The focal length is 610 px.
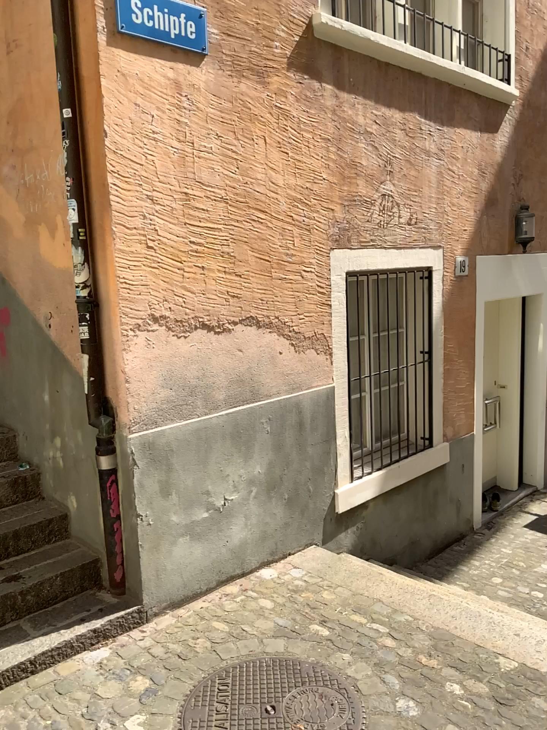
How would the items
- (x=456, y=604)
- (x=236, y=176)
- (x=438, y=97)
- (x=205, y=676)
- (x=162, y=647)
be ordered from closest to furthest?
1. (x=205, y=676)
2. (x=162, y=647)
3. (x=456, y=604)
4. (x=236, y=176)
5. (x=438, y=97)

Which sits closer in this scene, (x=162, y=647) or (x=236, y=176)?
(x=162, y=647)

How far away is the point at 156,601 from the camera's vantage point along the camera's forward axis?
3090 millimetres

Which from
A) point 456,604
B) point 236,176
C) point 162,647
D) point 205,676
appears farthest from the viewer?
point 236,176

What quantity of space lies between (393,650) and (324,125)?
9.58ft

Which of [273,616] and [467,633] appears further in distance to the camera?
[273,616]

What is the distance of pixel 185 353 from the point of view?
122 inches

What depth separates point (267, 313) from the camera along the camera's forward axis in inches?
138

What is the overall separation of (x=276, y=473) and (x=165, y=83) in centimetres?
221

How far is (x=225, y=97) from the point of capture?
3145 mm

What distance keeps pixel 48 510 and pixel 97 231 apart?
1538 millimetres

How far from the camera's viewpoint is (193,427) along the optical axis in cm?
317

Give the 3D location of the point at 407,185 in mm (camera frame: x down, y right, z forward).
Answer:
(-1289, 965, 4406)

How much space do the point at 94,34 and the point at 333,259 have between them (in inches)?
72.9

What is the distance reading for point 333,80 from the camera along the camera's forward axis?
147 inches

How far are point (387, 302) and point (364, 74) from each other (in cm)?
165

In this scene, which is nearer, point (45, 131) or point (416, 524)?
point (45, 131)

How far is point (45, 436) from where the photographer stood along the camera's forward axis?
136 inches

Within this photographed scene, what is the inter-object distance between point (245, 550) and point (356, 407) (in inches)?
60.5

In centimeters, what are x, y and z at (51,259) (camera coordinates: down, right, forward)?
(-55, -118, 321)

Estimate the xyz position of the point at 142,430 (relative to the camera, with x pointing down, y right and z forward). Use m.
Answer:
(0.33, -0.64, 2.94)

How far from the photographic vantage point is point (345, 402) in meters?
4.12

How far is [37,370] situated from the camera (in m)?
3.49
